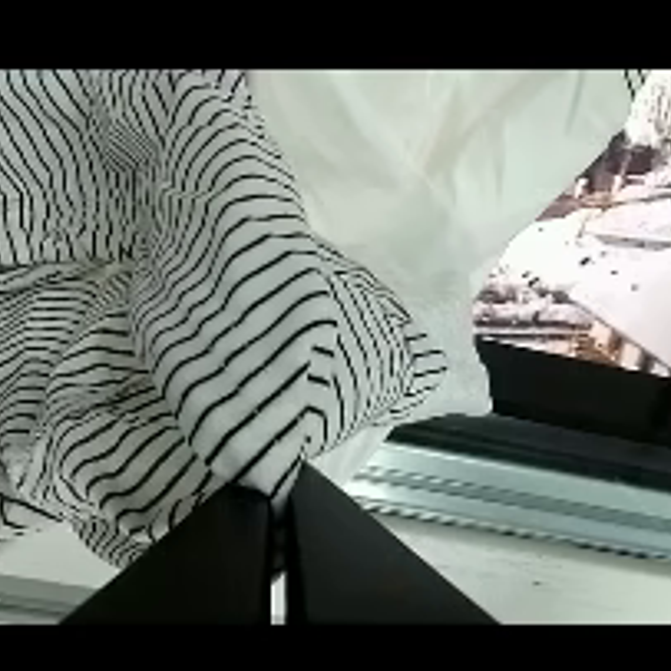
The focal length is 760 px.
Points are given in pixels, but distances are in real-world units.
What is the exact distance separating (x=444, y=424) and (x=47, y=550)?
20.3cm

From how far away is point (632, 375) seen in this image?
0.358 m

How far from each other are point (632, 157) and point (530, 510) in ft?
0.551

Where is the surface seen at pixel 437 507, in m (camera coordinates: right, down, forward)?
(0.050, 0.084, 0.372)

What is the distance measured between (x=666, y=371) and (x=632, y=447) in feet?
0.131

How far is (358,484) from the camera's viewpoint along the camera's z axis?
365 millimetres

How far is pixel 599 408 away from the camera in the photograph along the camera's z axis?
1.191 feet

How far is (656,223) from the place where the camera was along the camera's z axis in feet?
1.114

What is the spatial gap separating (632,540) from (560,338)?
4.58 inches

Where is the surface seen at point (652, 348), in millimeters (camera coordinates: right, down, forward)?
(142, 6, 355)

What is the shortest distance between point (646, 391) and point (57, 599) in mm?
299

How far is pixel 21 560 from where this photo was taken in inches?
14.12

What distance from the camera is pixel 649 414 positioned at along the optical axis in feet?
1.201

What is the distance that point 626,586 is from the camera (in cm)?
39.0

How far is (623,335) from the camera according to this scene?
352 mm

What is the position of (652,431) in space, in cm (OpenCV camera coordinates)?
(14.9, 4.6, 36.9)

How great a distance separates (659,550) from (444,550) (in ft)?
0.351

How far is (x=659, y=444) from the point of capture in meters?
0.372
